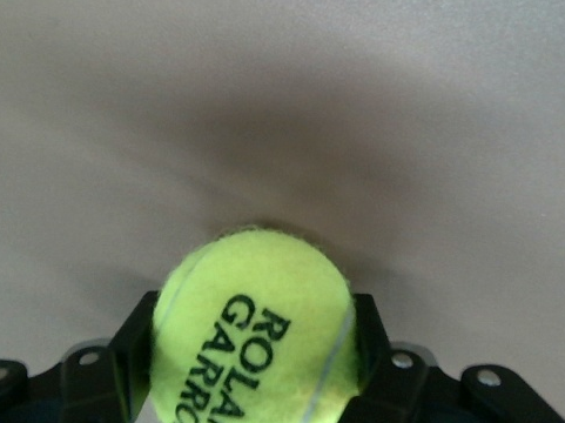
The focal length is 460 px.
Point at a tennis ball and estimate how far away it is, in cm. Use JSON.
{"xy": [256, 353], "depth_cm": 12.2}
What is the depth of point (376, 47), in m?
0.144
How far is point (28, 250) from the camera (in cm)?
17.8
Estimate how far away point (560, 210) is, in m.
0.150
